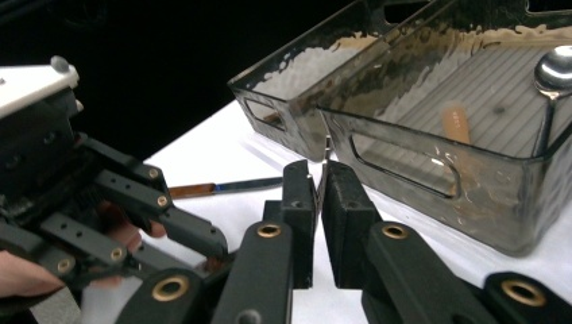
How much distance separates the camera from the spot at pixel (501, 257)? 17.0 cm
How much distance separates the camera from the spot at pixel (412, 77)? 29.9 cm
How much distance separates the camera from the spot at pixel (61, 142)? 16.8 cm
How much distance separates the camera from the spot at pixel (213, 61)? 96.7 cm
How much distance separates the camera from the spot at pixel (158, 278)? 5.5 cm
